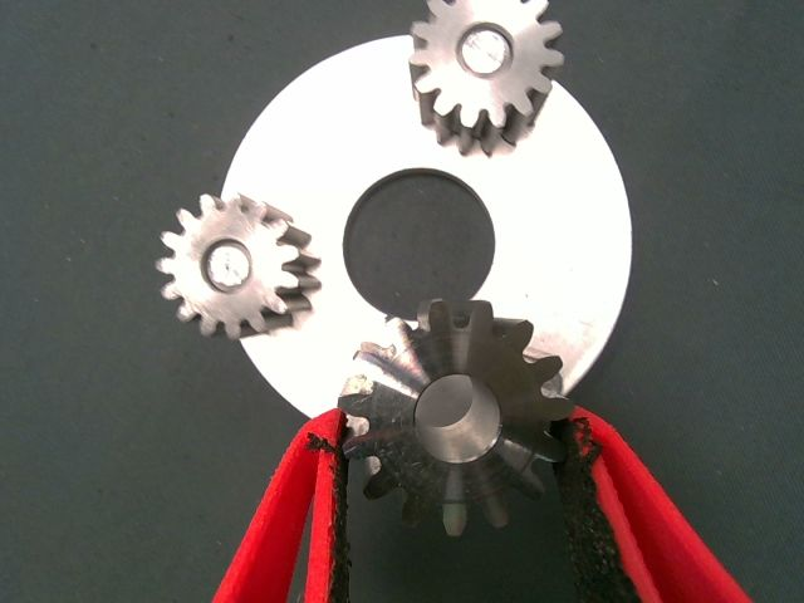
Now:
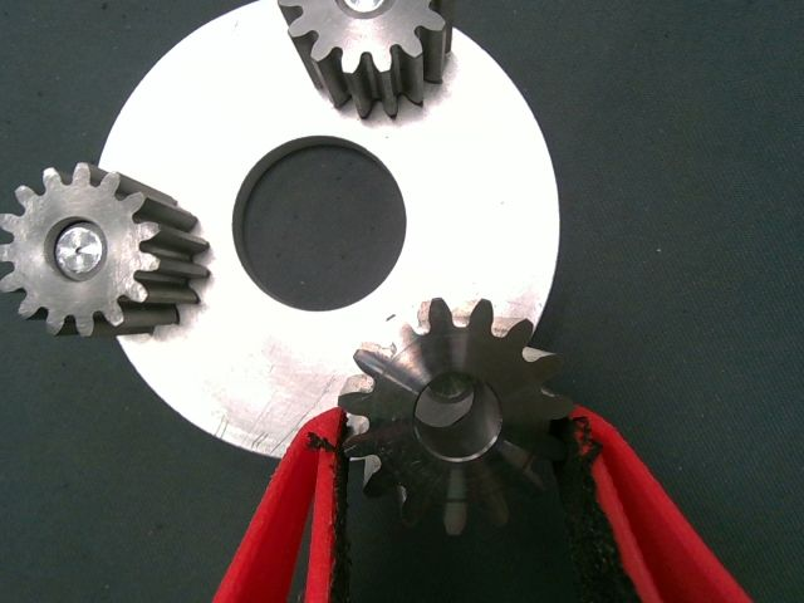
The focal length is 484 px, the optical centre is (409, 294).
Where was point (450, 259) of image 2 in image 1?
[533, 283]
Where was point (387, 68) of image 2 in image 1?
[500, 123]
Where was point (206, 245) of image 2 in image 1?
[318, 259]
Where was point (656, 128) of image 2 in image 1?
[721, 173]
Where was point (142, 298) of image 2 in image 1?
[282, 310]
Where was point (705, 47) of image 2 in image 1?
[772, 100]
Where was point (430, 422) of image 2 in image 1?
moved
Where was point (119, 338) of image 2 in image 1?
[240, 336]
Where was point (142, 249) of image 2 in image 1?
[282, 268]
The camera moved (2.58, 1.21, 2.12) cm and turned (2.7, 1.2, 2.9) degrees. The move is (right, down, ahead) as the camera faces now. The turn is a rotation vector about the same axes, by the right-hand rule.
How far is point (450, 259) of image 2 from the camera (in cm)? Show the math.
In image 1: (533, 283)
Lens distortion: small
With the camera's turn undone = (533, 283) rotated by (-2.7, -1.2, -2.9) degrees = (522, 300)
Parallax in x = 522 - 450 = 72 px
Pixels from centre = 522 - 409 = 113 px
Depth = (focal length * move right - pixels from centre * move ahead) / parallax = (484 * 2.58 - 113 * 2.12) / 72 = (1248.72 - 239.56) / 72 = 1009.16 / 72 = 14.0 cm
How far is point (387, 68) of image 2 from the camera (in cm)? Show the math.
In image 1: (500, 123)
Lens distortion: small
With the camera's turn undone = (500, 123) rotated by (-2.7, -1.2, -2.9) degrees = (480, 145)
Parallax in x = 480 - 387 = 93 px
Pixels from centre = 480 - 409 = 71 px
Depth = (focal length * move right - pixels from centre * move ahead) / parallax = (484 * 2.58 - 71 * 2.12) / 93 = (1248.72 - 150.52) / 93 = 1098.2 / 93 = 11.8 cm
